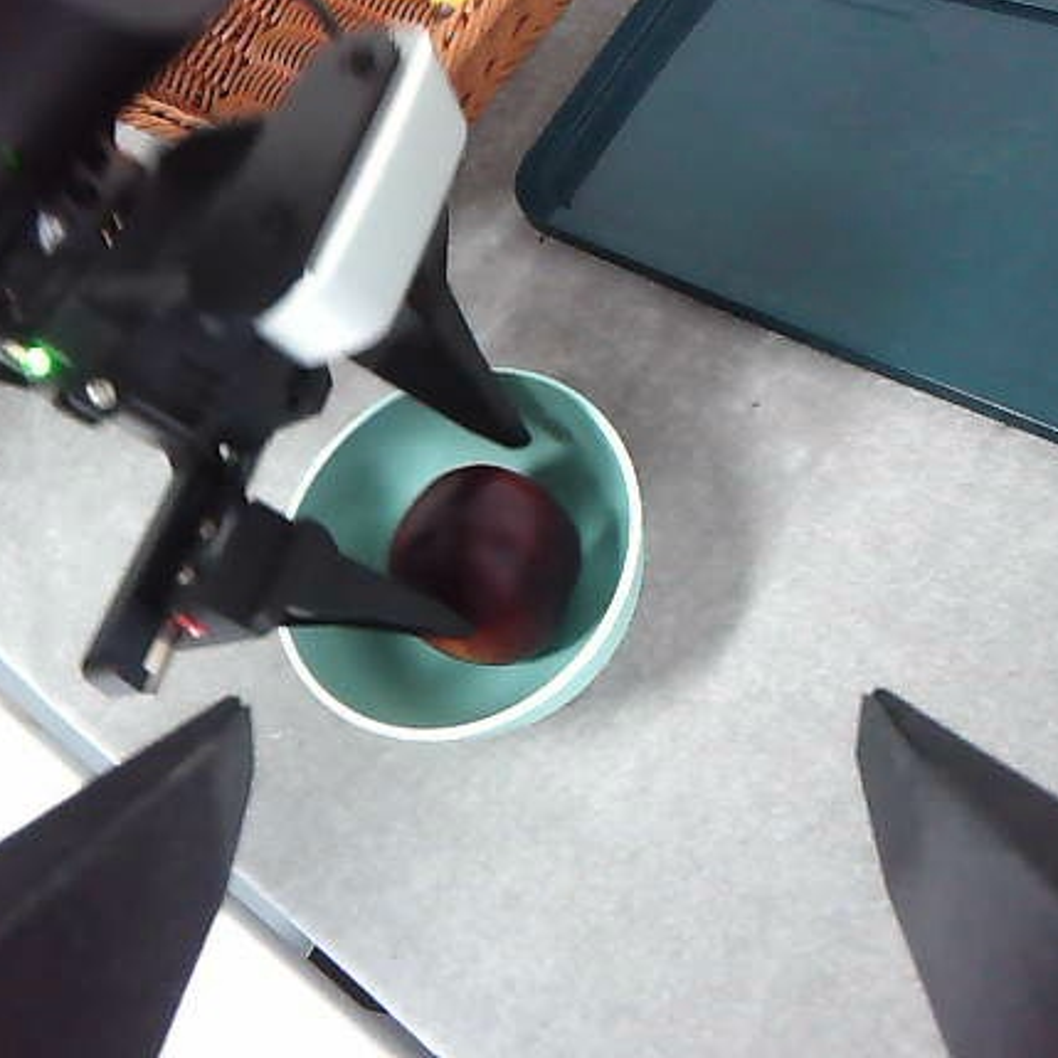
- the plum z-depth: 324 mm
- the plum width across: 59 mm
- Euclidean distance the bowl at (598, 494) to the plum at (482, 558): 56 mm
